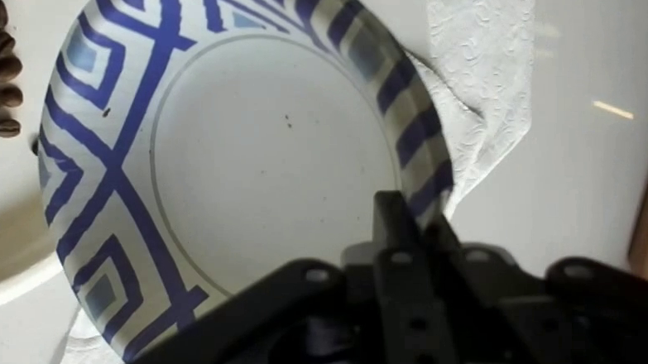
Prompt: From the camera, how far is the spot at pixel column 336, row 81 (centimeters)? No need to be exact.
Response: 17 centimeters.

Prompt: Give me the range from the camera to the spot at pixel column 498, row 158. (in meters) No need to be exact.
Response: 0.64 meters.

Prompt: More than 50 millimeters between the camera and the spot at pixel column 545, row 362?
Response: Yep.

